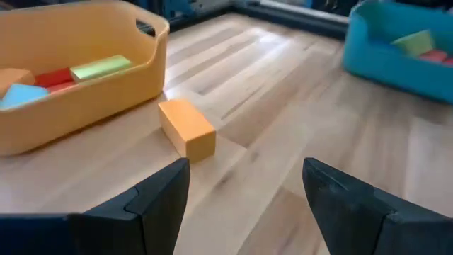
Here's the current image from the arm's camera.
[request] Should someone who says the yellow-orange block at (189, 130) appears left of the gripper in the wrist camera view be corrected?
A: yes
B: no
[reply] B
[request] If the picture were mirrored horizontally, on which side of the yellow-orange block at (189, 130) would the teal block at (23, 94) show up, left or right?
A: right
B: left
[reply] A
[request] Which border of the frame, left or right, lies nearest the teal block at (23, 94)?
A: right
B: left
[reply] B
[request] Sorting the image centre and the teal bin at (383, 21) by x ascending, which comes first, the centre or the object?
A: the centre
B: the object
[reply] A
